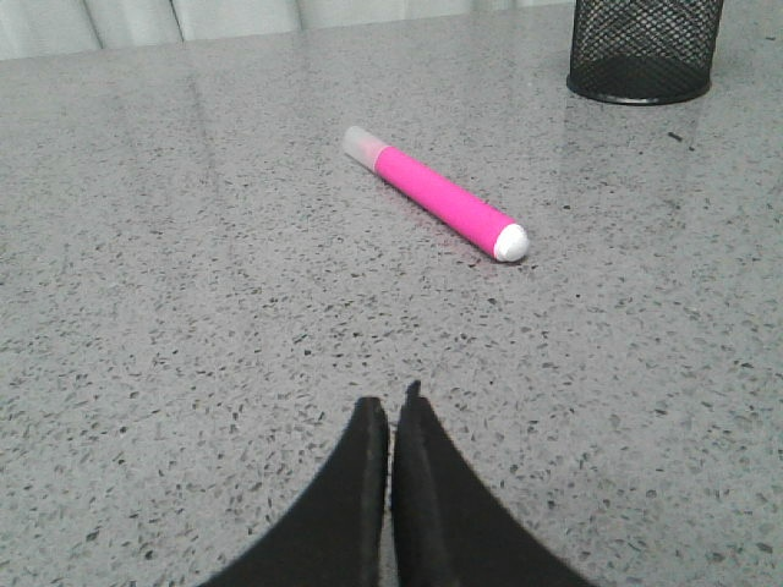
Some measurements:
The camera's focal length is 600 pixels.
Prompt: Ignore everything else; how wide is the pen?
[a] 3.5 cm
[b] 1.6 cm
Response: [b] 1.6 cm

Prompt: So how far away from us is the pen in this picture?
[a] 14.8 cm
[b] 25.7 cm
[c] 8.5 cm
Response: [b] 25.7 cm

